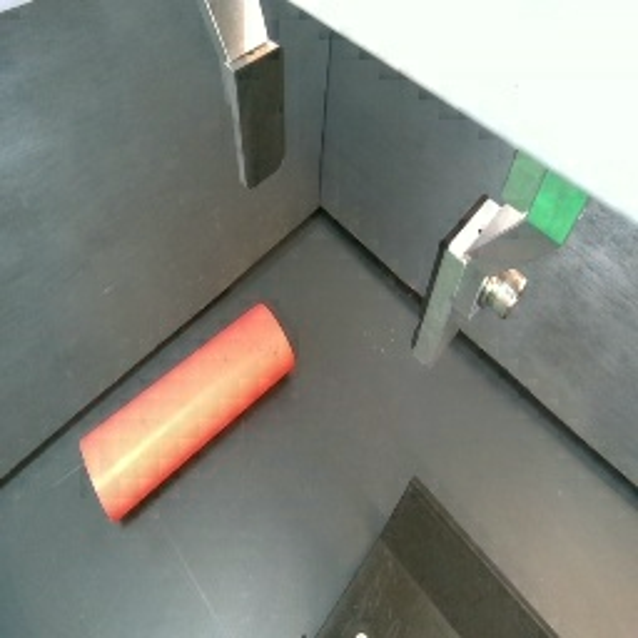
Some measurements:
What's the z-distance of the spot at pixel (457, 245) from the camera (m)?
Maybe 0.115 m.
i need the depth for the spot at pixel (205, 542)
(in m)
The camera is 0.265 m from the spot at pixel (205, 542).
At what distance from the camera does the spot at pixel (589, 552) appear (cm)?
About 26.3 cm from the camera.
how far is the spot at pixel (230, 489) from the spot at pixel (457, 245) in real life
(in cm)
Somewhere around 22.3 cm.
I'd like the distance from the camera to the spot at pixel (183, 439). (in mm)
269 mm or so.
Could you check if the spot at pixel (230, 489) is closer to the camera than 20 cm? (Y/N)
N
